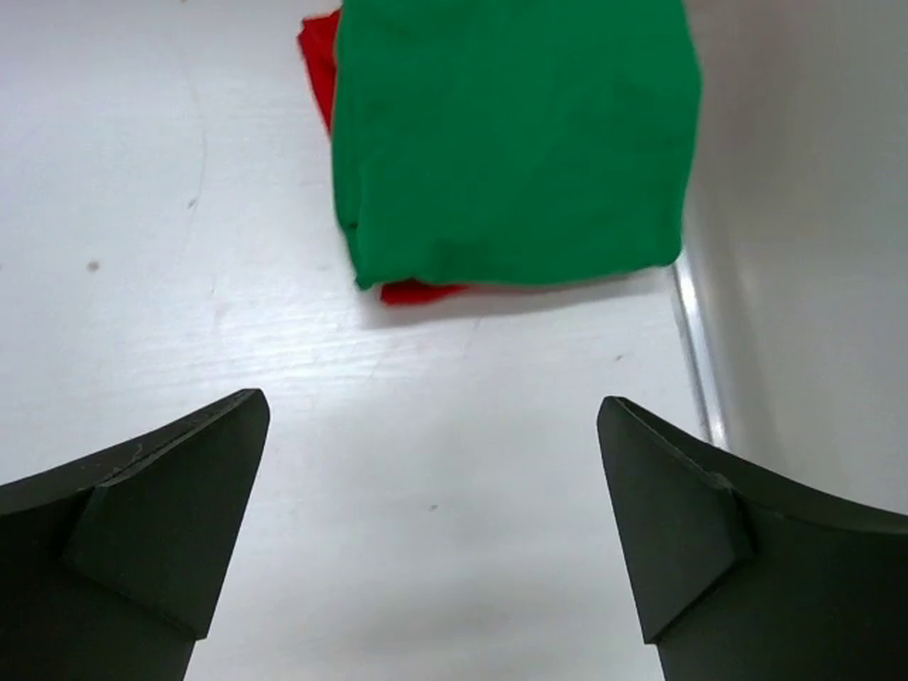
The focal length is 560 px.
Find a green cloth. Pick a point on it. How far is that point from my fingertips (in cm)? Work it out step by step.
Where the fingertips would meet: at (430, 411), depth: about 14.9 cm
Green cloth: at (512, 135), depth: about 35.1 cm
Ahead = object depth - fingertip depth = 35.1 - 14.9 = 20.2 cm
Right of the fingertips: about 4.3 cm
Down from the fingertips: about -15.2 cm
Total distance = sqrt(ahead^2 + right^2 + down^2) = sqrt(20.2^2 + 4.3^2 + (-15.2)^2) = 25.6 cm
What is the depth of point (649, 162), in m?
0.353
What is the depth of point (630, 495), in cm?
12.6
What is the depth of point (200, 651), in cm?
32.4
